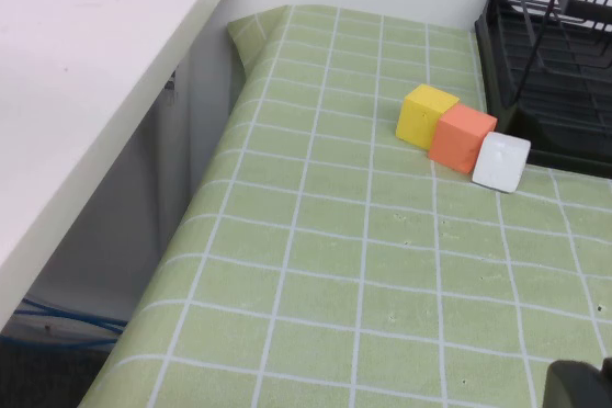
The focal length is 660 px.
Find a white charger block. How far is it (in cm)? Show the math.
Pixel: (501, 160)
Edges: (493, 187), (509, 136)
Size in the image = sqrt((509 - 493)**2 + (187 - 136)**2) = 53 px
Actual size ~ 3.9 cm
Depth = focal length * actual size / size in the image = 660 * 3.9 / 53 = 48.6 cm
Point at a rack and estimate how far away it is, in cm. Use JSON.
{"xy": [595, 57], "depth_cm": 71.7}
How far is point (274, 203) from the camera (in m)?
0.45
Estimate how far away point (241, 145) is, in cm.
50.2
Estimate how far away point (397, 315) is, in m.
0.39
